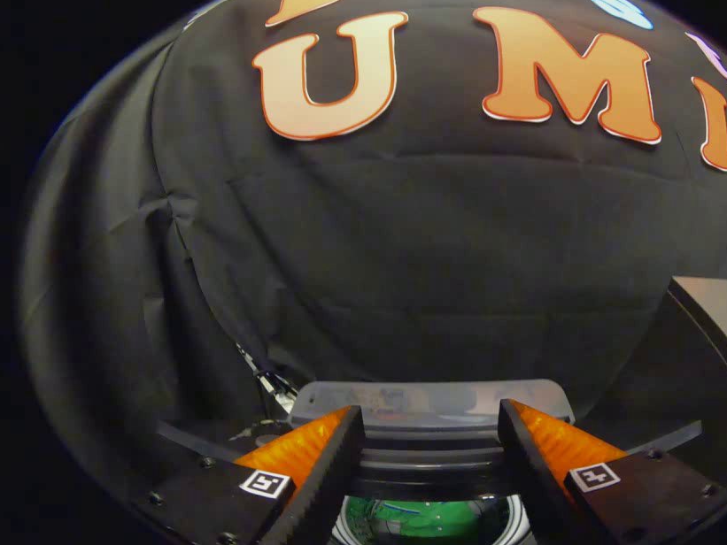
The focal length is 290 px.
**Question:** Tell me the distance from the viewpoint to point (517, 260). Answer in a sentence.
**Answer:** From the viewpoint of this photo, point (517, 260) is 20.4 inches away.

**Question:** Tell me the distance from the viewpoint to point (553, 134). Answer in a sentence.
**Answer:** From the viewpoint of this photo, point (553, 134) is 14.2 inches away.

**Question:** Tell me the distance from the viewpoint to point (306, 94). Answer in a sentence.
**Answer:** From the viewpoint of this photo, point (306, 94) is 17.2 inches away.

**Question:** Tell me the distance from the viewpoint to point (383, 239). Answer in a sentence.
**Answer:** From the viewpoint of this photo, point (383, 239) is 23.0 inches away.

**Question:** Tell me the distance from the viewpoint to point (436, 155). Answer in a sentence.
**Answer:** From the viewpoint of this photo, point (436, 155) is 17.9 inches away.

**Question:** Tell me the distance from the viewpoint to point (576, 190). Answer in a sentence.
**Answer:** From the viewpoint of this photo, point (576, 190) is 15.8 inches away.

